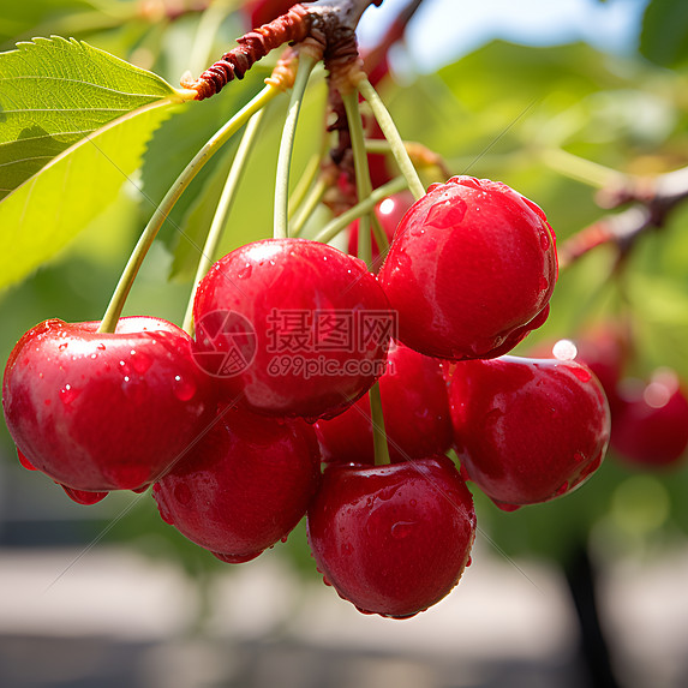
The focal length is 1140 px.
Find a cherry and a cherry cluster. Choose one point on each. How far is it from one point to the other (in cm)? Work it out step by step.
Cherry: pixel (103, 401), depth ≈ 12.9 cm
Cherry cluster: pixel (319, 402), depth ≈ 13.2 cm
Difference in the image plane ≈ 2.4 cm
Depth difference = 13.2 − 12.9 = 0.3 cm
Total distance = √(difference in the image plane² + depth difference²) = √(2.4² + 0.3²) = 2.4 cm
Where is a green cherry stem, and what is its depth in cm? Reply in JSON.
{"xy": [172, 201], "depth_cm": 13.7}
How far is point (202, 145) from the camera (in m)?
0.178
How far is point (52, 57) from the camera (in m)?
0.143
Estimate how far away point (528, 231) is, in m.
0.133
